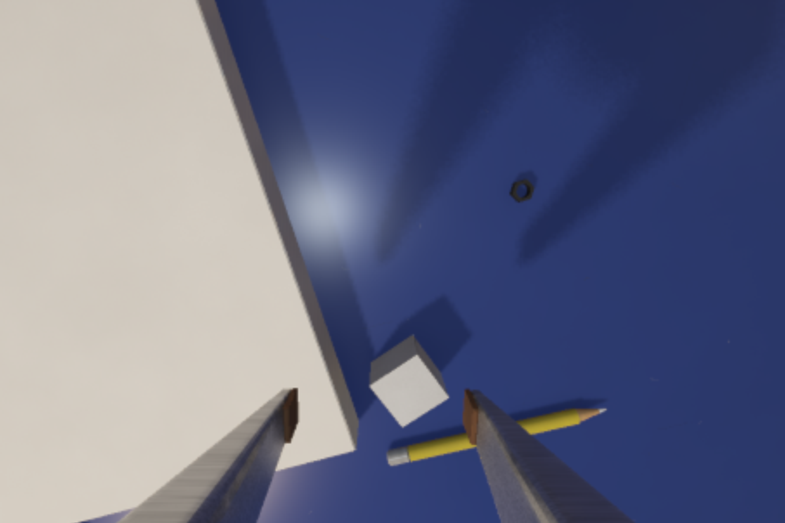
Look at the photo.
1. Relative to the gripper's current aim, how far over and up or down is the nut @ (529,191), in inches?
2.8 inches to the right, 3.2 inches up
2. Is the tool tip left of the pen @ (461,440)?
Yes
3. Is point (583,245) beyond where the jaws end up after a 1 inch advance along their pointing direction?
Yes
4. The gripper should point straight at the box @ (111,251). How far must it move in each in-plane direction, in inches?
4.6 inches to the left, 2.2 inches up
5. The block @ (408,381), relative to the gripper: left side or right side?
Right
6. Please check if the fingers are aligned to point (583,245) within 2 inches.
No
7. which closer to fingertip, point (451,77) or point (423,215)
Point (423,215)
8. How much does the wrist need to advance for the fingertips to be even with the pen @ (461,440), in inches?
About 2.2 inches
